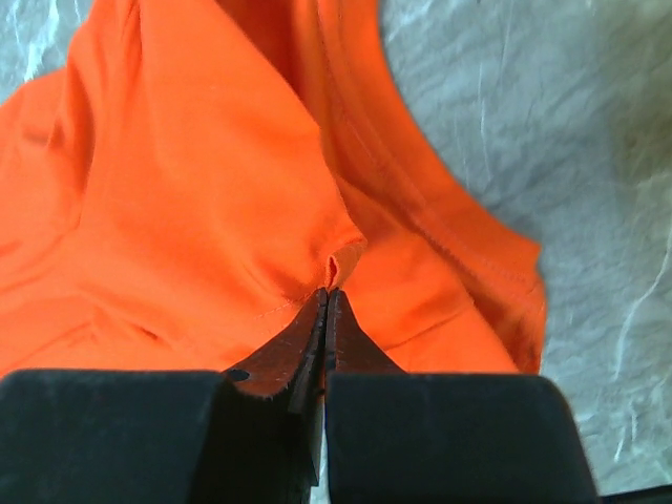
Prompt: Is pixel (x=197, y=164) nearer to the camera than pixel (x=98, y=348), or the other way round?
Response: Depth-wise, of pixel (x=98, y=348) and pixel (x=197, y=164), the nearer is pixel (x=197, y=164).

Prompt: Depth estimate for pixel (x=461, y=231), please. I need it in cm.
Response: From the viewpoint of this photo, pixel (x=461, y=231) is 19 cm away.

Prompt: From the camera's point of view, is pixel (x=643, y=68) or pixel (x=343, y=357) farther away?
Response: Out of pixel (x=343, y=357) and pixel (x=643, y=68), the one further from the camera is pixel (x=643, y=68).

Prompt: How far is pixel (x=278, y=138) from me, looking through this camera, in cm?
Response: In camera coordinates, pixel (x=278, y=138) has a depth of 17 cm.

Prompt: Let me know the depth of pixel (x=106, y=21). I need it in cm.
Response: Pixel (x=106, y=21) is at a depth of 18 cm.

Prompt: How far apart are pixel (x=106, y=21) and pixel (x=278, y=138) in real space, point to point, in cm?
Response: The estimated distance from pixel (x=278, y=138) to pixel (x=106, y=21) is 10 cm.

